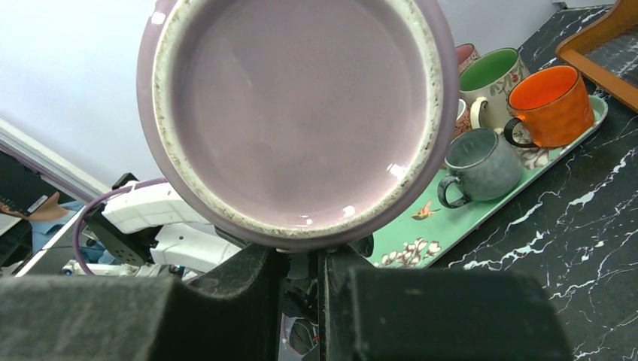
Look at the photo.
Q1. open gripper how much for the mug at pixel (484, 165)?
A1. My estimate is 3.7 in.

